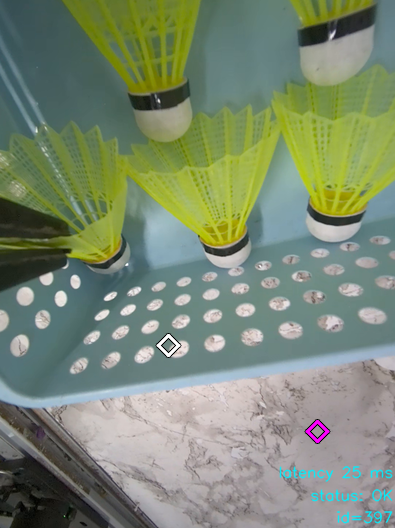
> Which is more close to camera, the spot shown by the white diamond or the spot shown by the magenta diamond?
spot shown by the white diamond
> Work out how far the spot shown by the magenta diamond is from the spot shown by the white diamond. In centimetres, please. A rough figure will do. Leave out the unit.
25
